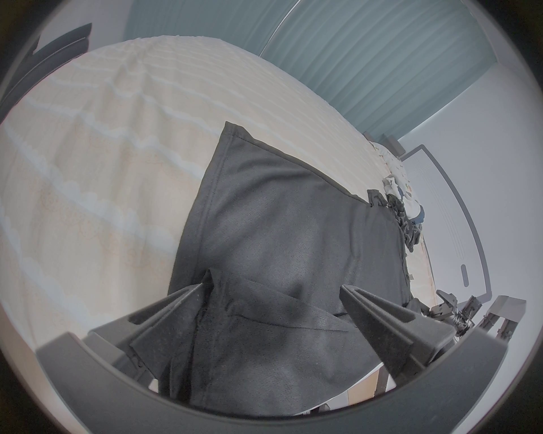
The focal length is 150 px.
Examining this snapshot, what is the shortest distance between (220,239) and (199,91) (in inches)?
10.21

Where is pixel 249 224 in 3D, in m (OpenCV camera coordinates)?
(-0.020, 0.006, 0.136)

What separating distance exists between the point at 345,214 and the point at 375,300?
0.202 metres

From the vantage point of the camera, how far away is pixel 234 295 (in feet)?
0.337

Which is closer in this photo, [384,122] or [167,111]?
[167,111]

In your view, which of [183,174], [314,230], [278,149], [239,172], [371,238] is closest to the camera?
[183,174]

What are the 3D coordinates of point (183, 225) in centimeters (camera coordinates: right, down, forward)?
(-7.0, 0.7, 10.6)

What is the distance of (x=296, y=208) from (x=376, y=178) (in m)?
0.625

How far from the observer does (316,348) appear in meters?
0.113

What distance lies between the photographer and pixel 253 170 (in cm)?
16.6

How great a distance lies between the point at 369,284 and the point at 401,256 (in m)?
0.304

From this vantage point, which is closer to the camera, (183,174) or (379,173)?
(183,174)

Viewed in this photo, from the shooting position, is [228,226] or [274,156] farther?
[274,156]

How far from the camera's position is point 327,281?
157 mm

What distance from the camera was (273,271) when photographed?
0.128 m

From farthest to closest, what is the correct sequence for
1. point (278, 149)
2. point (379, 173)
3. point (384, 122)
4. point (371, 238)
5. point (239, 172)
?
point (384, 122), point (379, 173), point (371, 238), point (278, 149), point (239, 172)

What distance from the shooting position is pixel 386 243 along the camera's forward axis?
31.5cm

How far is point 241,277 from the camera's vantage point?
0.363 ft

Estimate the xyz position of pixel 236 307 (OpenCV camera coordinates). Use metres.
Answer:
(-0.026, 0.069, 0.100)

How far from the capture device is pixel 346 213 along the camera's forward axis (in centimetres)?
24.7

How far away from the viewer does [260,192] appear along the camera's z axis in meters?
0.158

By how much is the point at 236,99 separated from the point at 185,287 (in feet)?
1.029

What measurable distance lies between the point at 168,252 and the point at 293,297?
110 mm
